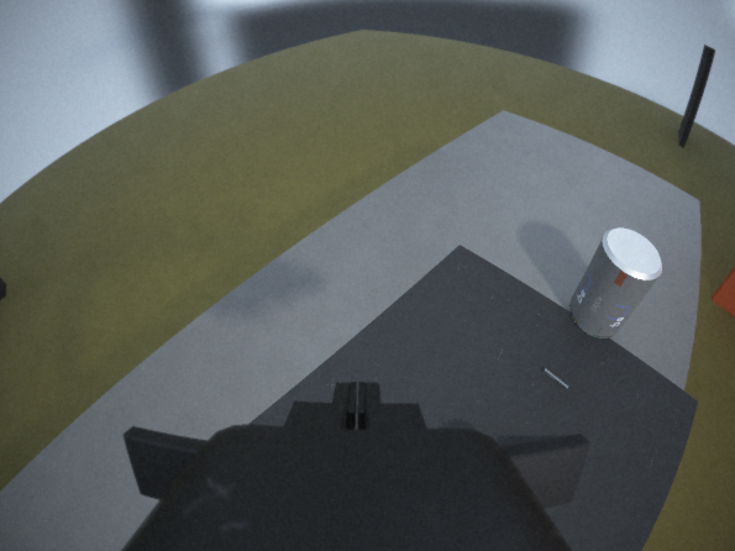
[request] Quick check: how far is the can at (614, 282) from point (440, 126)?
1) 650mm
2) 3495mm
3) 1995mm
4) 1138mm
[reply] 3
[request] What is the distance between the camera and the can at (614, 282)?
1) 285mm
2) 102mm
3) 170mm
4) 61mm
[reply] 1
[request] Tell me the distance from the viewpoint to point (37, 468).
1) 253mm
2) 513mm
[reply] 1
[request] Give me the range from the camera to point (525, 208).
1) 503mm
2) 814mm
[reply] 1
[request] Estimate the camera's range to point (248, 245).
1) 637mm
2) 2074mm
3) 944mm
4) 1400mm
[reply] 4
